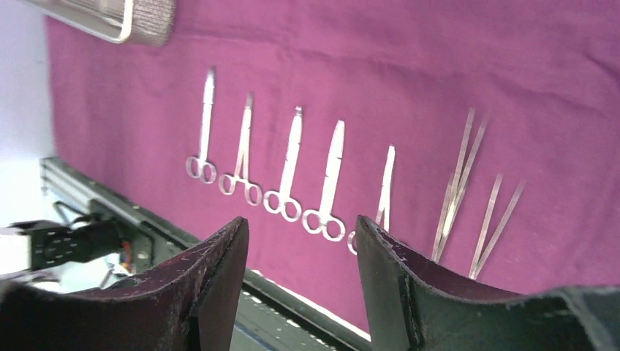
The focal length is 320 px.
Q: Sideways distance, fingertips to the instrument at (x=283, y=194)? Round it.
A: left by 0.03 m
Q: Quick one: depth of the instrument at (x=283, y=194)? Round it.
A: 0.39 m
